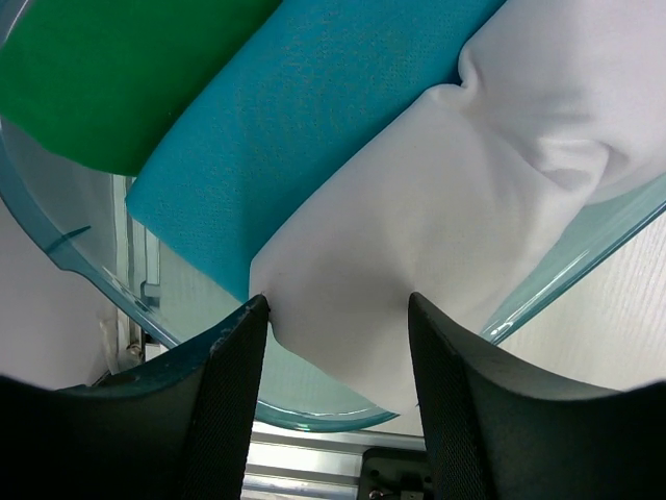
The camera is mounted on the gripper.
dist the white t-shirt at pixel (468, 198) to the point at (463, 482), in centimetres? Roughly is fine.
9 cm
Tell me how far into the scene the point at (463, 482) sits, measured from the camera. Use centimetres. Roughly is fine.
8 cm
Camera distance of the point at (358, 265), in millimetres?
148 mm
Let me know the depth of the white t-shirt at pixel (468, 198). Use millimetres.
142 mm
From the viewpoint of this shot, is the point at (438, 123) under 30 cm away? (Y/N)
Y
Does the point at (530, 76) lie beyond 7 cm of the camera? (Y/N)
Y
